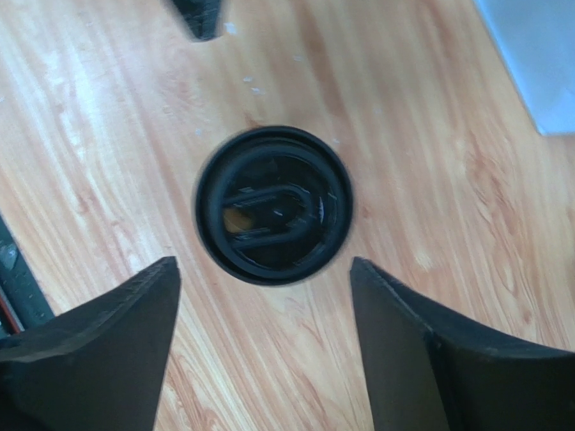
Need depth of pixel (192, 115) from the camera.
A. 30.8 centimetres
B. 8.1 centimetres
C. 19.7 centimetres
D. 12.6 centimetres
A
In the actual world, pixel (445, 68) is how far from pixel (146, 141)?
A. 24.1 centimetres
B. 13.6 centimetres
A
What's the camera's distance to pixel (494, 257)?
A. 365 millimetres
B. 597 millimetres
A
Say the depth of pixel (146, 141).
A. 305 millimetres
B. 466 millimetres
A
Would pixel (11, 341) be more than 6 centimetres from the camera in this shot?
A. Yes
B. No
A
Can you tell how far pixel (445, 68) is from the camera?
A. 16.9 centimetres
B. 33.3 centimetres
B
